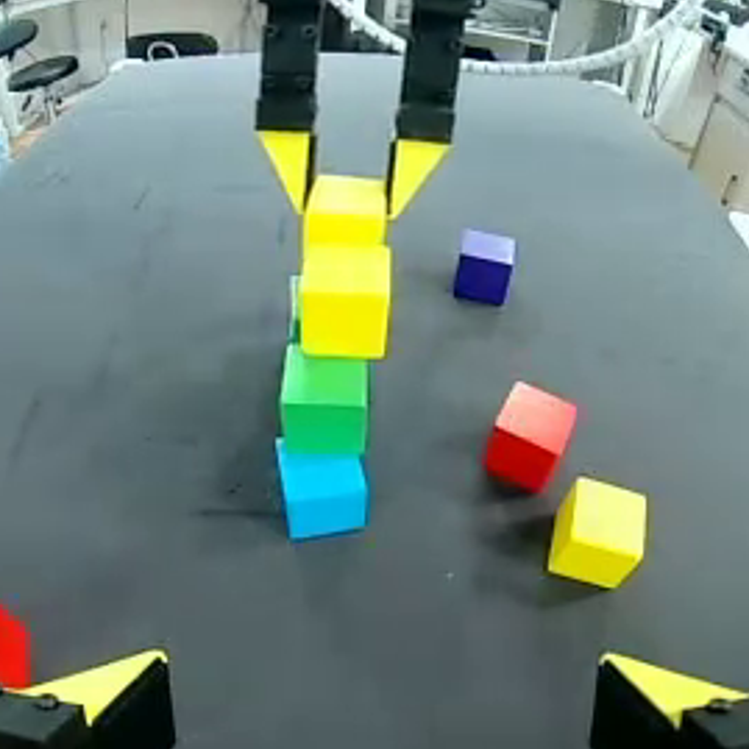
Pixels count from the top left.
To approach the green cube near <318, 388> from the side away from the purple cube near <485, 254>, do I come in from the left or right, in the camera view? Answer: left
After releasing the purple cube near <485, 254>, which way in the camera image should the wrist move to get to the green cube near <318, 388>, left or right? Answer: left
